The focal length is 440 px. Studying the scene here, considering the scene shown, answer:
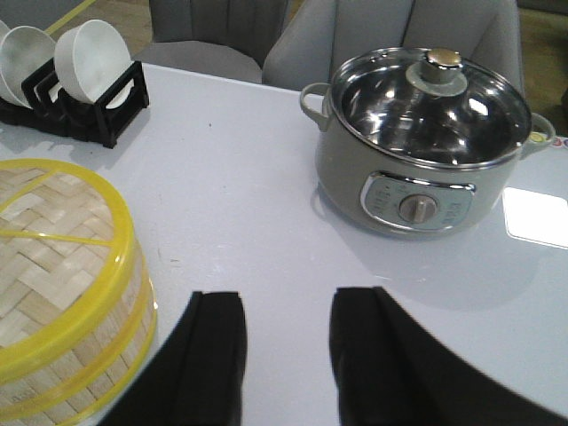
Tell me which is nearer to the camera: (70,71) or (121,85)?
(70,71)

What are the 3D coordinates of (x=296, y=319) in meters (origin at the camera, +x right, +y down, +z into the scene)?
(0.017, 0.128, 0.481)

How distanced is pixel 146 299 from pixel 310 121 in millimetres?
413

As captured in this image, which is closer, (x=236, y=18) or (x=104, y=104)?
(x=104, y=104)

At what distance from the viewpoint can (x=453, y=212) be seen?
1.606 ft

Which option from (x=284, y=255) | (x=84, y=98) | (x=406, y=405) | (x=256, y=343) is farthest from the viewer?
(x=84, y=98)

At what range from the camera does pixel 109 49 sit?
25.31 inches

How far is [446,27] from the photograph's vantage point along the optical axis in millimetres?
801

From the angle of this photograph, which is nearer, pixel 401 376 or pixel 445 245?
pixel 401 376

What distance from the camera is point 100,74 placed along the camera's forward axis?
2.128ft

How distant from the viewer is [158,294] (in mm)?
491

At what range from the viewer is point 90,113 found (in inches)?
25.02

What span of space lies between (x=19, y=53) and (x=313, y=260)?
51.2 cm

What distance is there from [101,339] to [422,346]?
1.083 feet

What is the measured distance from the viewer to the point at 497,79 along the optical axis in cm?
55.2

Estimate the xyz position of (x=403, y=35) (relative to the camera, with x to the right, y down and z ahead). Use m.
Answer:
(0.232, -0.318, 0.835)

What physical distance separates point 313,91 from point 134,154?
27.6 centimetres

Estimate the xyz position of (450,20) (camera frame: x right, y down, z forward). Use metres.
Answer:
(0.305, -0.327, 0.794)

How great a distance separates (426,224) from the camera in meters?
0.501

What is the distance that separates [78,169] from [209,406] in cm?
39.9

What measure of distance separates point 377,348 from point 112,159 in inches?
24.00

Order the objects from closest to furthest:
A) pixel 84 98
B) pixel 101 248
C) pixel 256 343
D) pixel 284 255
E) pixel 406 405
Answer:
pixel 406 405 < pixel 101 248 < pixel 256 343 < pixel 284 255 < pixel 84 98

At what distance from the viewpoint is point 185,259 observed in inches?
20.62
